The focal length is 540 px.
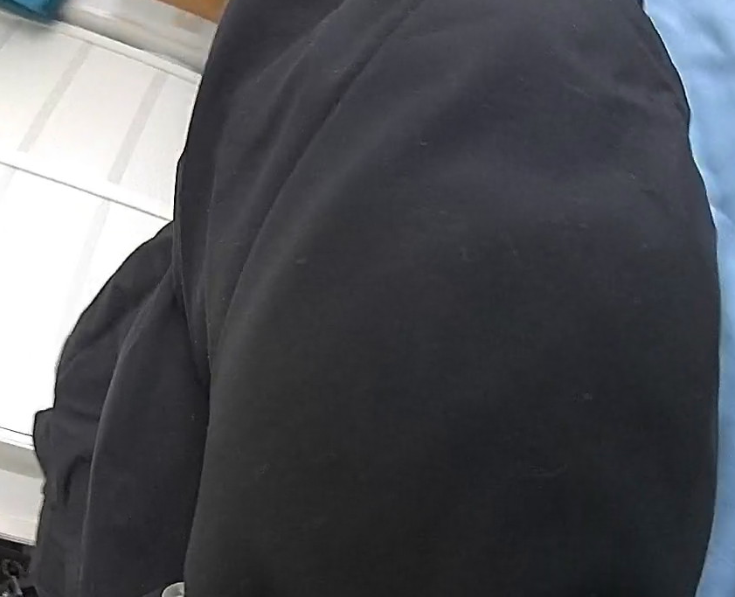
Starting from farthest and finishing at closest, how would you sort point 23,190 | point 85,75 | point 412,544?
point 85,75 → point 23,190 → point 412,544

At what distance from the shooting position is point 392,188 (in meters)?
0.064

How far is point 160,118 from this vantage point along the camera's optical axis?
60.91 inches

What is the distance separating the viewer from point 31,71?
1.337 metres

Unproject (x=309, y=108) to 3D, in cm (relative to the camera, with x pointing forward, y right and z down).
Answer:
(8.1, -0.9, -3.0)

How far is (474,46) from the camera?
0.073m

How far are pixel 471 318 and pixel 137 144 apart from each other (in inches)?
64.30

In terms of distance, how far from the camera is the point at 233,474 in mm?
63

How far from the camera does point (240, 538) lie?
61mm

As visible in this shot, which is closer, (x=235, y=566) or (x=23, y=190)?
(x=235, y=566)

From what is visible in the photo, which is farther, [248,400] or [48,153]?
[48,153]

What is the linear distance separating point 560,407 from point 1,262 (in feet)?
4.511

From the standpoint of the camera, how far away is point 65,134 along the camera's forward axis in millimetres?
1326

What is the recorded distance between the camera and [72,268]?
1191 mm

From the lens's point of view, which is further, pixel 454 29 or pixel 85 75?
pixel 85 75

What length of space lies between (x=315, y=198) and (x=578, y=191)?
0.034 m

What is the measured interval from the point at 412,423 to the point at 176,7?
1.785 m

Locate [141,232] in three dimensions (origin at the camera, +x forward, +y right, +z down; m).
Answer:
(1.340, -0.603, -0.188)

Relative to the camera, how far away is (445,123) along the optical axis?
67 millimetres

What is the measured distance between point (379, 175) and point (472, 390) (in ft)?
0.094

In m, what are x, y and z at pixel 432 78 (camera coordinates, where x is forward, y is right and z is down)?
(0.071, 0.009, -0.031)

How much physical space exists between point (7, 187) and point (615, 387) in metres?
1.496

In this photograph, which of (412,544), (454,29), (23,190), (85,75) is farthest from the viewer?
(85,75)
